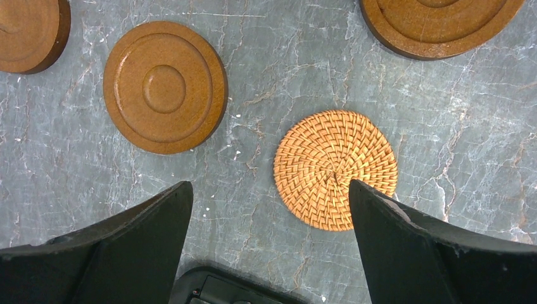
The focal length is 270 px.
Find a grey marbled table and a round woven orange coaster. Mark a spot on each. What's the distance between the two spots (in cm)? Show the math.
Grey marbled table: at (284, 63), depth ≈ 22.1 cm
Round woven orange coaster: at (335, 168), depth ≈ 22.1 cm
Offset across the image ≈ 9.4 cm
Depth offset = 22.1 - 22.1 = 0.0 cm
Straight-line distance = √(offset across the image² + depth offset²) = √(9.4² + 0.0²) = 9.4 cm
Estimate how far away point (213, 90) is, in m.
0.222
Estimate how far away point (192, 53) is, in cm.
22.2
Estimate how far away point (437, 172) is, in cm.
21.5
